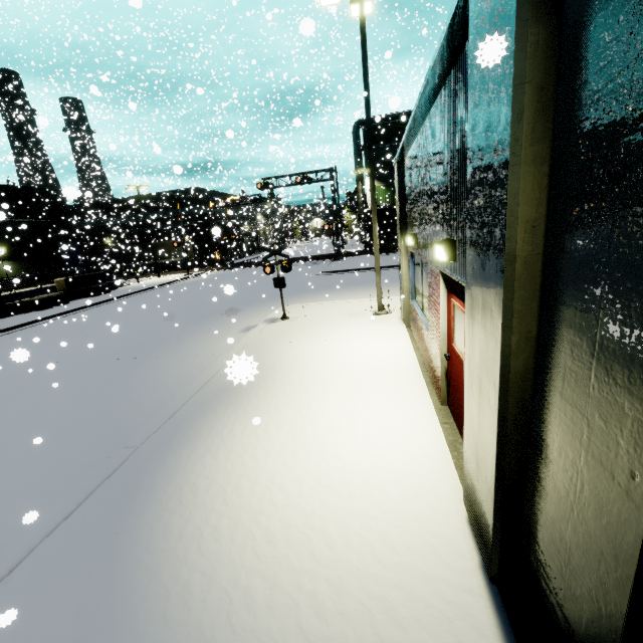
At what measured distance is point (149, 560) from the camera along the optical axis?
3.46 m

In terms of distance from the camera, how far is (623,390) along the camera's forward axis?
4.73 feet

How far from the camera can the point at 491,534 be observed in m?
2.76

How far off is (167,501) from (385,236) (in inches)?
1369

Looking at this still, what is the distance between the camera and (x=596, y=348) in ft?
5.25

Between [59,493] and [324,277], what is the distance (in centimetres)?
2082

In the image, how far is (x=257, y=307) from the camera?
1661 centimetres

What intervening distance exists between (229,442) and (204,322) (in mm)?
10524

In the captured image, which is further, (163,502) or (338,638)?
(163,502)

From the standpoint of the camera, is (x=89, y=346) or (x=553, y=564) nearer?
(x=553, y=564)

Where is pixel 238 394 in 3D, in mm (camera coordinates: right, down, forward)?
(-1797, 1579, 6969)

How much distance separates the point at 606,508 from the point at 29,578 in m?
5.19

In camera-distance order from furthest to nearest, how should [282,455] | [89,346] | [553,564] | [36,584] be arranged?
[89,346], [282,455], [36,584], [553,564]

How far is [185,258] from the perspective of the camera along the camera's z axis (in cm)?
3544

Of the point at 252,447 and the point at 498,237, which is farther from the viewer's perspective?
the point at 252,447

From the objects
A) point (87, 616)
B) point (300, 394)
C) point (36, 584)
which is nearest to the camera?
point (87, 616)

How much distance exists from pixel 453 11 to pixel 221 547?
5593 mm

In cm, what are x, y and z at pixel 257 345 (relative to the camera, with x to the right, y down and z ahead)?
(-199, 74, 1002)

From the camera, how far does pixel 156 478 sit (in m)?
4.67

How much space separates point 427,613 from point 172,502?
3213mm

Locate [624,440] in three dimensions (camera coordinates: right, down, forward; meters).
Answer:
(1.37, 0.54, 1.45)

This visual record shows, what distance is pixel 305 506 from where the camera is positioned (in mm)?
3898

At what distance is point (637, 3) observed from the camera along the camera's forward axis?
124 cm
